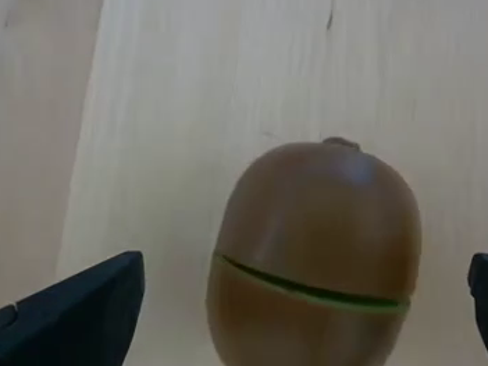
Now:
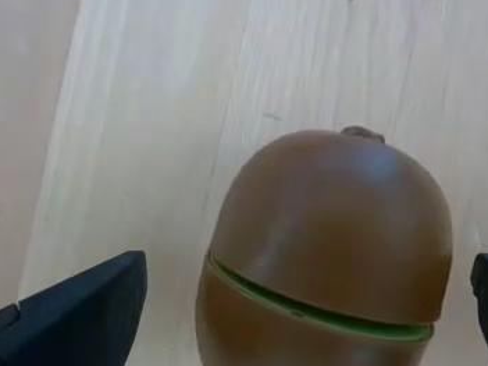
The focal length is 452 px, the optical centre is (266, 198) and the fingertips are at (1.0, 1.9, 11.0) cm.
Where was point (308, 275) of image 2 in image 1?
[299, 260]
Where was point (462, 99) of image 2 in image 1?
[429, 109]
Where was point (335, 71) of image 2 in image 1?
[318, 91]
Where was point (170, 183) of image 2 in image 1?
[180, 192]
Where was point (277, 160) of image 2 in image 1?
[269, 169]
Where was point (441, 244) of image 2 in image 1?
[411, 232]
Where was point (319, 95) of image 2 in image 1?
[305, 112]
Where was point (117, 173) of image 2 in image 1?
[134, 185]
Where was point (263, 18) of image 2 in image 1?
[253, 50]
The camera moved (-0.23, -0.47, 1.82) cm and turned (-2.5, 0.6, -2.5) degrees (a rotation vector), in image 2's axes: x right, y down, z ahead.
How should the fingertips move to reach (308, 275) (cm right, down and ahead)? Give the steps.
Same point in image 1: (299, 260)
Lens distortion: small
With the camera's turn undone = (299, 260) rotated by (2.5, -0.6, 2.5) degrees = (292, 241)
Parallax in y = 241 - 275 = -34 px
Pixels from centre = 241 - 198 = 43 px
Depth = (focal length * move down - pixels from centre * move ahead) / parallax = (452 * (-0.47) - 43 * 1.82) / (-34) = (-212.44 - 78.26) / (-34) = -290.7 / (-34) = 8.5 cm
Right of the camera = (x - centre x) * depth / focal length = (308 - 266) * 8.5 / 452 = 0.8 cm
Down from the camera = (y - centre y) * depth / focal length = (275 - 198) * 8.5 / 452 = 1.4 cm
Offset = (right, down, depth) - fingertips = (0.8, 1.4, 8.5) - (1.0, 1.9, 11.0) = (-0.2, -0.5, -2.5) cm
Between the fingers? maybe
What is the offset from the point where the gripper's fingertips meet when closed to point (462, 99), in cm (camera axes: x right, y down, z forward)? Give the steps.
Same point in image 1: (429, 109)
Lens distortion: small
With the camera's turn undone = (429, 109) rotated by (2.5, -0.6, 2.5) degrees = (429, 96)
Parallax in x = 429 - 462 = -33 px
Pixels from centre = 429 - 266 = 163 px
Depth = (focal length * move right - pixels from centre * move ahead) / parallax = (452 * (-0.23) - 163 * 1.82) / (-33) = (-103.96 - 296.66) / (-33) = -400.62 / (-33) = 12.1 cm
Right of the camera = (x - centre x) * depth / focal length = (462 - 266) * 12.1 / 452 = 5.2 cm
Down from the camera = (y - centre y) * depth / focal length = (99 - 198) * 12.1 / 452 = -2.7 cm
Offset = (right, down, depth) - fingertips = (5.2, -2.7, 12.1) - (1.0, 1.9, 11.0) = (4.2, -4.6, 1.1) cm
Between the fingers? no
